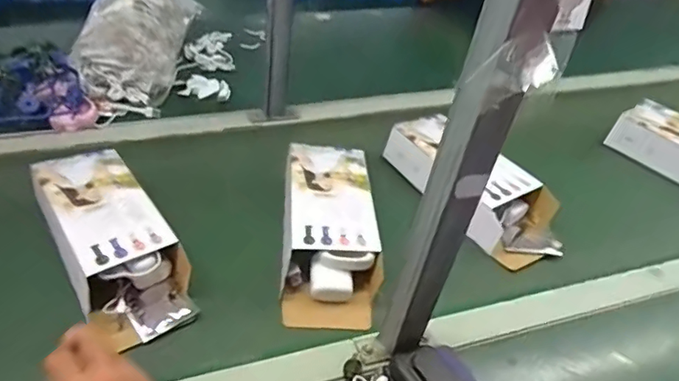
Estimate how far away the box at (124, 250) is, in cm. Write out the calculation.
Edge pixels: (76, 154), (152, 341)
Real size ≈ 23.0 cm
Size in the image = √((152 - 76)² + (341 - 154)²) = 202 px
Focal length ≈ 510 px
Depth = focal length × real size / size in the image = 510 × 23.0 / 202 = 58.1 cm
